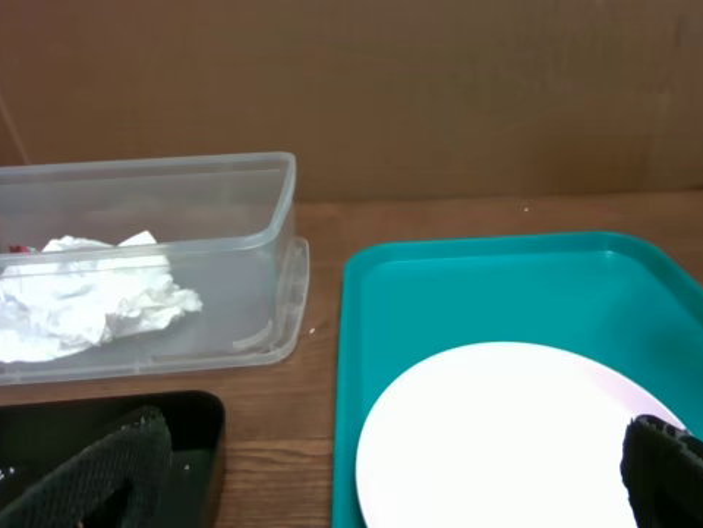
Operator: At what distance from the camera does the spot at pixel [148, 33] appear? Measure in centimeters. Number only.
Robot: 53.0
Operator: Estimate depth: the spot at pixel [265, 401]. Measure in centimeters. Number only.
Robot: 32.8
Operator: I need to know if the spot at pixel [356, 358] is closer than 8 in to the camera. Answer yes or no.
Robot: No.
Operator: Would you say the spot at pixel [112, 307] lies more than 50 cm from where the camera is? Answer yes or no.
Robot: No.
